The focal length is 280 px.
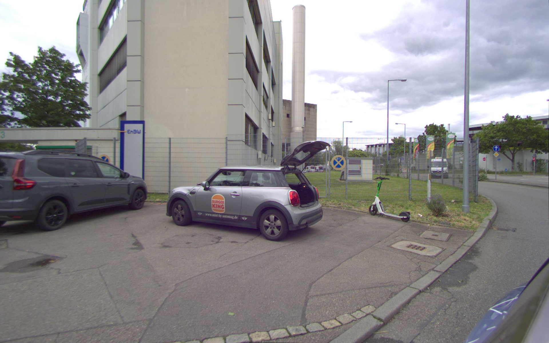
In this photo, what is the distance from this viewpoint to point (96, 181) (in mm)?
7184

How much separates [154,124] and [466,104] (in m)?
12.9

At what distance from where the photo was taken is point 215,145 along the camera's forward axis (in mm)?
13787

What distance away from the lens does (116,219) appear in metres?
7.13

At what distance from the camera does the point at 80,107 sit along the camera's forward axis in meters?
31.6

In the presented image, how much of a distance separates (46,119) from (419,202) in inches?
1298

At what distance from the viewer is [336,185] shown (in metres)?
18.5

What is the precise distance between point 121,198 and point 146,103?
7409 millimetres

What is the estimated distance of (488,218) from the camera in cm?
771

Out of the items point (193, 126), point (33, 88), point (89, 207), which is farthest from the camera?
point (33, 88)

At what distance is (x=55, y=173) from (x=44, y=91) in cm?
2670

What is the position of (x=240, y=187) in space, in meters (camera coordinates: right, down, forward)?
(-0.62, 0.39, 5.91)

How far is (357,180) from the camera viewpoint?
21.1 metres

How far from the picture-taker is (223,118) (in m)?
13.8

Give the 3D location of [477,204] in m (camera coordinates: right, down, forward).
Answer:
(7.50, 1.28, 10.33)

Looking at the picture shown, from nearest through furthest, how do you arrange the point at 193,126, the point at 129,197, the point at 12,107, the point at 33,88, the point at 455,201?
1. the point at 129,197
2. the point at 455,201
3. the point at 193,126
4. the point at 33,88
5. the point at 12,107

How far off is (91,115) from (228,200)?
20976 mm

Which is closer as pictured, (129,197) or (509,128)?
(129,197)

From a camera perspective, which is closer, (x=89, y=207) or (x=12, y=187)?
(x=12, y=187)

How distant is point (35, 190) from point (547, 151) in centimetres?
7364

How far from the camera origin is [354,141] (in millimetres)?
11608

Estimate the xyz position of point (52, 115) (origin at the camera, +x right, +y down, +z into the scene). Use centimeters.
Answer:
(-2131, -498, 2769)

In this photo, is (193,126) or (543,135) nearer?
(193,126)
